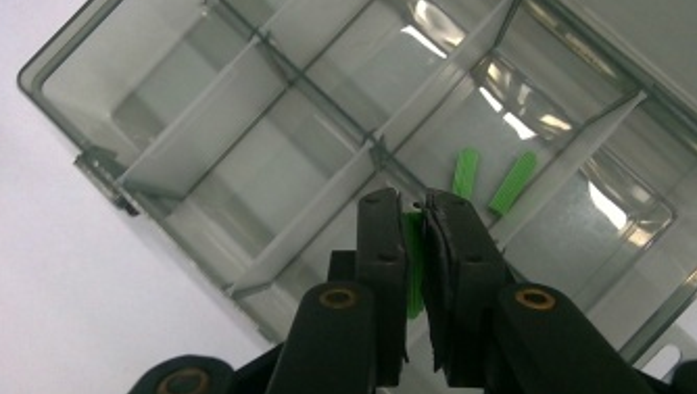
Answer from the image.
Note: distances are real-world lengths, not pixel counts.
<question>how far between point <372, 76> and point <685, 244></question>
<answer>approx. 133mm</answer>
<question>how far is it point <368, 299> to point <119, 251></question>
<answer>approx. 148mm</answer>
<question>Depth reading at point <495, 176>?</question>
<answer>approx. 169mm</answer>
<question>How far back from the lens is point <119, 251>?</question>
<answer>approx. 185mm</answer>
